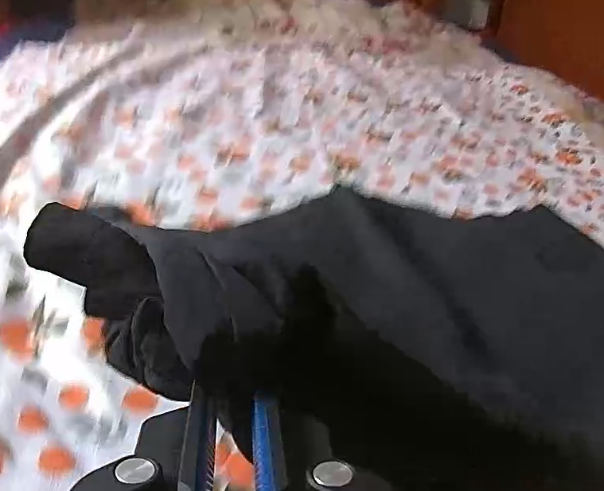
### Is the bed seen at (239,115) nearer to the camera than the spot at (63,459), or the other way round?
spot at (63,459)

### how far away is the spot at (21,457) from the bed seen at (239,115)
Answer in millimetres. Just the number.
558

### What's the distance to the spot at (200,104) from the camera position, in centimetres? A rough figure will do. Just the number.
69

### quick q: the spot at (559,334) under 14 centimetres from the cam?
no

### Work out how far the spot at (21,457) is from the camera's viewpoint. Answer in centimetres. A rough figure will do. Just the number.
20

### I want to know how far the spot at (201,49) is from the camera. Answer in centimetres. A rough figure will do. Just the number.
100

